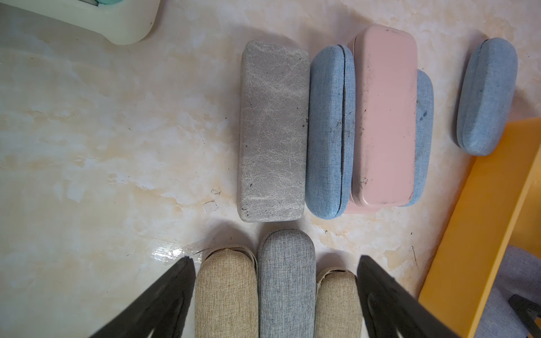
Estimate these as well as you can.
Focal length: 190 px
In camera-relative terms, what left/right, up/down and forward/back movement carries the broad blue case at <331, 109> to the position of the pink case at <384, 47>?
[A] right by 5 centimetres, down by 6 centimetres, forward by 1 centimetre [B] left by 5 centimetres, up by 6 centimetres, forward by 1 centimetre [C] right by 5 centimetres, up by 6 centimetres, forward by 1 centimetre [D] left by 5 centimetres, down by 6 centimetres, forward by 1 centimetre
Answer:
[C]
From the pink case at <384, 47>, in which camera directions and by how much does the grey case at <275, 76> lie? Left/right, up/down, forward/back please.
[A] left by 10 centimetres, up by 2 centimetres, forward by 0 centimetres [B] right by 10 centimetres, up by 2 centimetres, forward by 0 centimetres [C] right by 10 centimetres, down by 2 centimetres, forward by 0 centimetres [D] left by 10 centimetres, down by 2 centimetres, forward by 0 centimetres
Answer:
[D]
